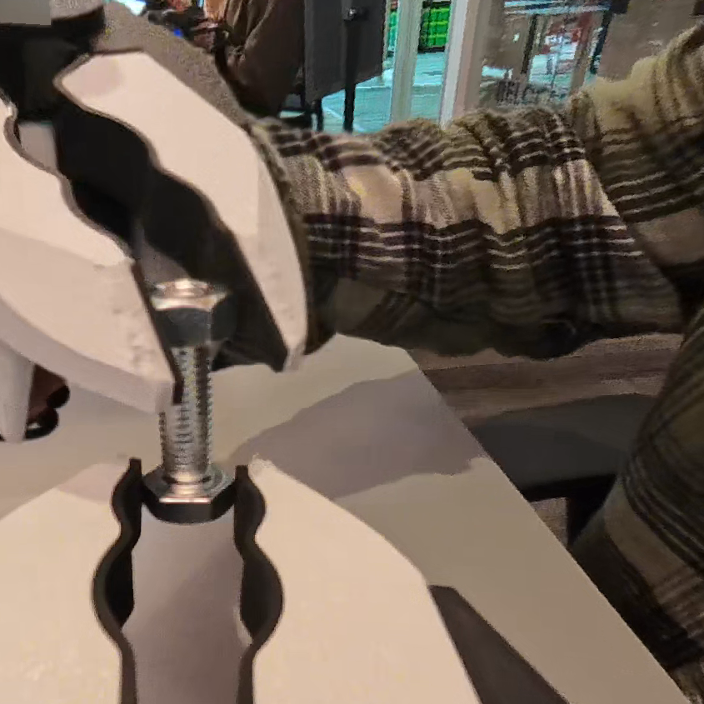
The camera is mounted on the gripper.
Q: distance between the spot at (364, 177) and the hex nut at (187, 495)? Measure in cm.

23.1 cm

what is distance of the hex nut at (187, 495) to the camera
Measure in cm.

12.0 cm

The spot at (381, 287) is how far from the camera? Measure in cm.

33.2 cm

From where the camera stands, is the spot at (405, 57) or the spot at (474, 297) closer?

the spot at (474, 297)

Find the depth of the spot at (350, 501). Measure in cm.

33.0 cm

